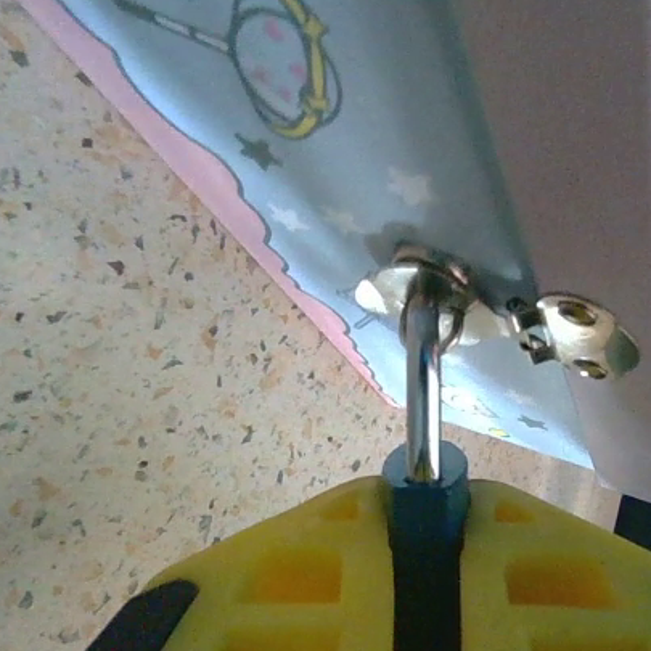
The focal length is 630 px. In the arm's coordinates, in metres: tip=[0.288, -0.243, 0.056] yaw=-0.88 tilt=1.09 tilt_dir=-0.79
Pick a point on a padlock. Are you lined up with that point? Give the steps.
Padlock: pixel (428, 500)
Going straight down, the gripper lands at: (204, 429)
Gap right in the picture ≈ -0.014 m (measured parallel to the ground, though from here the point appears right of the landing spot)
Gap up in the picture ≈ 0.016 m (measured parallel to the ground, though from here the point appears below the landing spot)
Picture right, in the arm's axes = (cos(yaw), sin(yaw)) = (cos(-0.88), sin(-0.88)) = (0.637, -0.771)
Picture up, in the arm's axes = (-sin(yaw), cos(yaw)) = (0.771, 0.637)
Move = gap right * picture right + gap up * picture up = -0.014 * (0.637, -0.771) + 0.016 * (0.771, 0.637) = (0.003, 0.021) m
Target = tip + move = (0.288, -0.243) + (0.003, 0.021) = (0.291, -0.222) m
Distance to move = sqrt(0.003^2 + 0.021^2) = 0.021 m
Lined up (within 0.02 m)? 0.021 >= 0.02, so no
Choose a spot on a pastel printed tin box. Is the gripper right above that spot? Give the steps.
Pastel printed tin box: pixel (548, 95)
Going straight down, the gripper lands at: (204, 429)
Gap right in the picture ≈ -0.019 m (measured parallel to the ground, though from here the point appears right of the landing spot)
Gap up in the picture ≈ 0.062 m
Picture right, in the arm's axes = (cos(yaw), sin(yaw)) = (cos(-0.88), sin(-0.88)) = (0.637, -0.771)
Picture up, in the arm's axes = (-sin(yaw), cos(yaw)) = (0.771, 0.637)
Move = gap right * picture right + gap up * picture up = -0.019 * (0.637, -0.771) + 0.062 * (0.771, 0.637) = (0.036, 0.054) m
Target = tip + move = (0.288, -0.243) + (0.036, 0.054) = (0.324, -0.189) m
Distance to move = sqrt(0.036^2 + 0.054^2) = 0.065 m
Lined up (within 0.02 m)? 0.065 >= 0.02, so no
